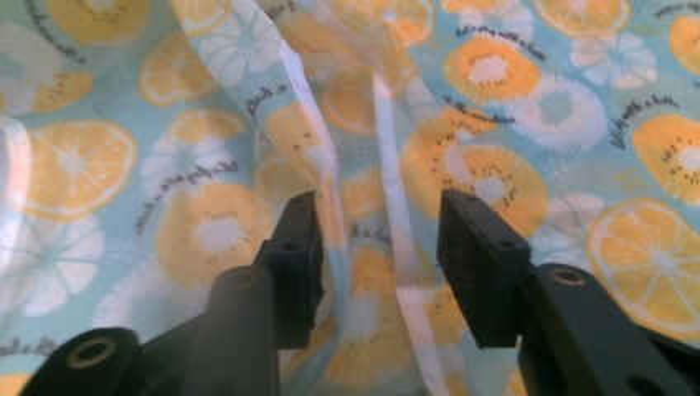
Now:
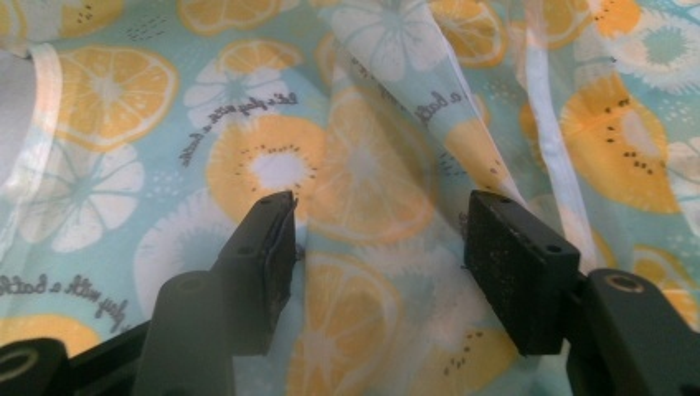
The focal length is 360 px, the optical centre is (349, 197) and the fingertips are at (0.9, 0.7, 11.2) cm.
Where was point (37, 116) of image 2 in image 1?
[8, 196]
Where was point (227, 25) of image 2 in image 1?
[178, 96]
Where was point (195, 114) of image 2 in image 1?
[149, 184]
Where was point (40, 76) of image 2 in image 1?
[12, 157]
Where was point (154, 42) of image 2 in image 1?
[117, 114]
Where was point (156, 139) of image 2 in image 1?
[114, 209]
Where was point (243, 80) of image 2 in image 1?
[191, 149]
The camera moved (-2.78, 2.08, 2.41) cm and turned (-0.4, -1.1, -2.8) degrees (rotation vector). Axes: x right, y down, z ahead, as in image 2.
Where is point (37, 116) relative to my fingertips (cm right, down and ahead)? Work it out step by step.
Same point in image 1: (8, 196)
Lens distortion: small
Without the rotation = (8, 196) rotated by (0.4, 1.1, 2.8) degrees = (21, 177)
Disparity in y = 177 - 116 = 61 px
Pixels from centre = 177 - 197 = -20 px
Depth = (focal length * move down - pixels from centre * move ahead) / disparity = (360 * 2.08 - (-20) * 2.41) / 61 = (748.8 - (-48.2)) / 61 = 797 / 61 = 13.1 cm
Right of the camera ≈ -11.5 cm
Down from the camera ≈ -3.0 cm
Offset = (right, down, depth) - fingertips = (-11.5, -3.0, 13.1) - (0.9, 0.7, 11.2) = (-12.4, -3.7, 1.9) cm
Would the fingertips close on that exact spot? no
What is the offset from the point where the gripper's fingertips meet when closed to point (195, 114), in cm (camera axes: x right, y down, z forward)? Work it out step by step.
Same point in image 1: (149, 184)
Lens distortion: small
Without the rotation = (149, 184) rotated by (0.4, 1.1, 2.8) degrees = (159, 172)
Disparity in y = 172 - 114 = 58 px
Pixels from centre = 172 - 197 = -25 px
Depth = (focal length * move down - pixels from centre * move ahead) / disparity = (360 * 2.08 - (-25) * 2.41) / 58 = (748.8 - (-60.25)) / 58 = 809.05 / 58 = 13.9 cm
Right of the camera = (x - centre x) * depth / focal length = (195 - 349) * 13.9 / 360 = -5.9 cm
Down from the camera = (y - centre y) * depth / focal length = (114 - 197) * 13.9 / 360 = -3.2 cm
Offset = (right, down, depth) - fingertips = (-5.9, -3.2, 13.9) - (0.9, 0.7, 11.2) = (-6.8, -3.9, 2.7) cm
Would the fingertips close on that exact spot? no
